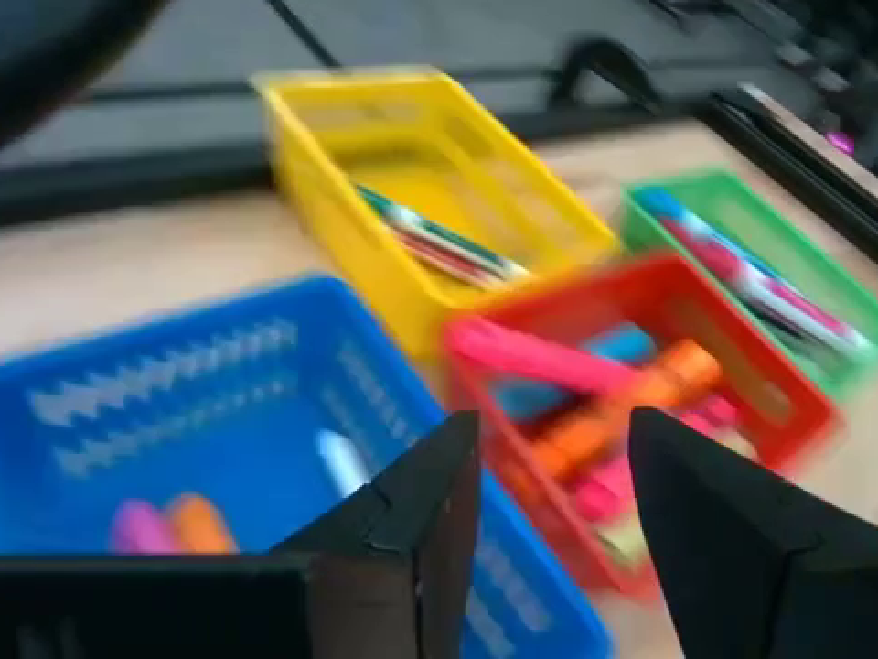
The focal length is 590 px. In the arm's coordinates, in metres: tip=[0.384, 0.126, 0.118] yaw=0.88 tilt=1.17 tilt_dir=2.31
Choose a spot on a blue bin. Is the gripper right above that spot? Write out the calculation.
Blue bin: pixel (180, 405)
Where the gripper would land: (419, 654)
Gap right in the picture ~ -0.094 m
Gap up in the picture ~ 0.059 m
Picture right, in the arm's axes = (cos(yaw), sin(yaw)) = (cos(0.88), sin(0.88)) = (0.637, 0.771)
Picture up, in the arm's axes = (-sin(yaw), cos(yaw)) = (-0.771, 0.637)
Move = gap right * picture right + gap up * picture up = -0.094 * (0.637, 0.771) + 0.059 * (-0.771, 0.637) = (-0.105, -0.035) m
New position = tip + move = (0.384, 0.126) + (-0.105, -0.035) = (0.279, 0.091) m
Length of the move = sqrt((-0.105)**2 + (-0.035)**2) = 0.111 m
Lined up (within 0.02 m)? 0.111 >= 0.02, so no
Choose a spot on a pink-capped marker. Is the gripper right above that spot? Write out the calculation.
Pink-capped marker: pixel (509, 350)
Where the gripper would land: (419, 654)
Gap right in the picture ~ 0.010 m
Gap up in the picture ~ 0.084 m
Picture right, in the arm's axes = (cos(yaw), sin(yaw)) = (cos(0.88), sin(0.88)) = (0.637, 0.771)
Picture up, in the arm's axes = (-sin(yaw), cos(yaw)) = (-0.771, 0.637)
Move = gap right * picture right + gap up * picture up = 0.010 * (0.637, 0.771) + 0.084 * (-0.771, 0.637) = (-0.058, 0.061) m
New position = tip + move = (0.384, 0.126) + (-0.058, 0.061) = (0.326, 0.187) m
Length of the move = sqrt((-0.058)**2 + 0.061**2) = 0.084 m
Lined up (within 0.02 m)? 0.084 >= 0.02, so no
